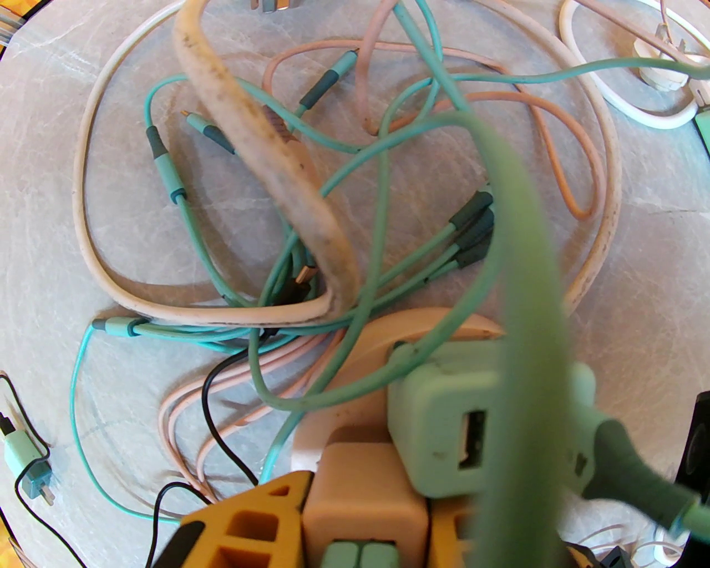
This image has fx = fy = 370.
**Question:** I need to know which of the beige plug at (356, 476) and the surface at (369, 279) is farther from the camera.
(A) the beige plug at (356, 476)
(B) the surface at (369, 279)
**Answer:** (B)

**Question:** Need depth of the surface at (193, 147) from the camera.
(A) 9.2 cm
(B) 40.0 cm
(C) 24.5 cm
(D) 15.0 cm
**Answer:** (D)

**Question:** Please tell me the depth of the surface at (580, 28) as seen from the camera.
(A) 5.6 cm
(B) 12.3 cm
**Answer:** (B)

**Question:** Say which is more distant from the camera: the surface at (465, 362) or the surface at (124, 302).
(A) the surface at (465, 362)
(B) the surface at (124, 302)
**Answer:** (B)

**Question:** If I'm looking through this camera, how far away is the surface at (186, 303)?
(A) 25.3 cm
(B) 15.5 cm
**Answer:** (B)

